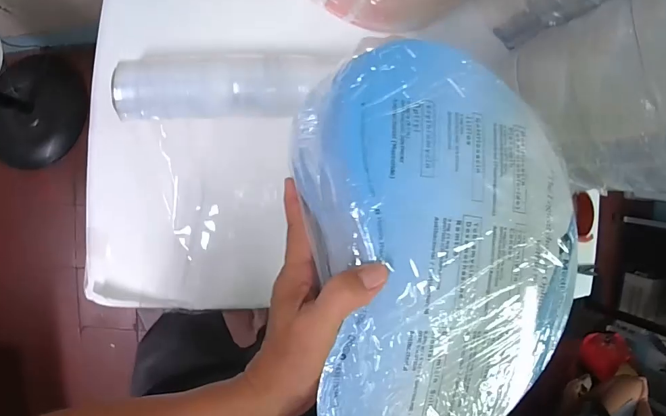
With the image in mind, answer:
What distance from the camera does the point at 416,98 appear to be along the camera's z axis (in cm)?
25.9

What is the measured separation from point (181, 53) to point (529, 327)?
48.4cm

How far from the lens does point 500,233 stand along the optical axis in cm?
26.9

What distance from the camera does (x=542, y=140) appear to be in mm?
289

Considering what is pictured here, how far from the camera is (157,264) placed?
462 mm

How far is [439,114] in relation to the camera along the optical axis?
26.3 cm

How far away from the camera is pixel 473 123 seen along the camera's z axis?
0.269 metres

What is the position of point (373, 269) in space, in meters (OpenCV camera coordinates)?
(0.023, 0.035, 0.234)

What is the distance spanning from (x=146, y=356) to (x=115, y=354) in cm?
74.9

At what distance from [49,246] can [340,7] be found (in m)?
1.112

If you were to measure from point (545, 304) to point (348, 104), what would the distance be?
8.09 inches

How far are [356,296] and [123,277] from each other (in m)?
0.368

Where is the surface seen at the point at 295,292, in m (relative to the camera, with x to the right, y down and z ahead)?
(-0.024, 0.056, 0.271)

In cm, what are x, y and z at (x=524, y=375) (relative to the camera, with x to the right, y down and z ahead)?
(15.2, 12.2, 27.4)

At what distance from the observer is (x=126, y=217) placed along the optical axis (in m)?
0.465

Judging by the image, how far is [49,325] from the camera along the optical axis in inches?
43.60

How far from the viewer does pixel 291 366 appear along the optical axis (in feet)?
0.757
